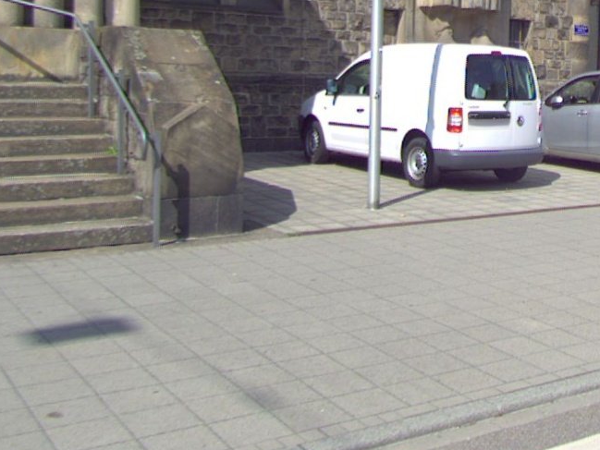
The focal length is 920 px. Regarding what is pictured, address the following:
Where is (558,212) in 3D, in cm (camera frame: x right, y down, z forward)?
(283, -9, 989)

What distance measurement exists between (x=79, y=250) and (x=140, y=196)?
0.90m

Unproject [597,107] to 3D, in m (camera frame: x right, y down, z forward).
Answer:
(4.44, -1.66, 13.27)

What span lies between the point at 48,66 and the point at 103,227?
290 cm

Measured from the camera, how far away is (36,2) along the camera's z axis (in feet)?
31.8

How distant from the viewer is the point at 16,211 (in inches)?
328

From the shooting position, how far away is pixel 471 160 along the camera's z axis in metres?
11.2

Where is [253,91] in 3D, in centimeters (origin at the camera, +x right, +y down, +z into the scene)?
(-72, -210, 1532)

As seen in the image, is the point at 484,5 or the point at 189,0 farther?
the point at 484,5

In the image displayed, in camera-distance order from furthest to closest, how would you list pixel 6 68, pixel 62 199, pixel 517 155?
pixel 517 155 > pixel 6 68 > pixel 62 199

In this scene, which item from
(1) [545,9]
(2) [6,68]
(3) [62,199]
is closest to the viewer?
(3) [62,199]

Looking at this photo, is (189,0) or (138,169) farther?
(189,0)

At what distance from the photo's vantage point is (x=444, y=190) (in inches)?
446

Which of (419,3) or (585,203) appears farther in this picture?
(419,3)

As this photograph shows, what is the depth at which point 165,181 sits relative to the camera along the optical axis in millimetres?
8465

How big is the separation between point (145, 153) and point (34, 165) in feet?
4.45

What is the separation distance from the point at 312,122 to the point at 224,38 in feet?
7.14

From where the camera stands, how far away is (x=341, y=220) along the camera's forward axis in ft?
30.9

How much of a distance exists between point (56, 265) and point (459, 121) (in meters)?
5.45

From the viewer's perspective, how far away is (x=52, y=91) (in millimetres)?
10172

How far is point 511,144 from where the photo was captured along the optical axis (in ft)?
37.8

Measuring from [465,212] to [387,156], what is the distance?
274cm

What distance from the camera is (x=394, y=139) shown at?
40.2ft
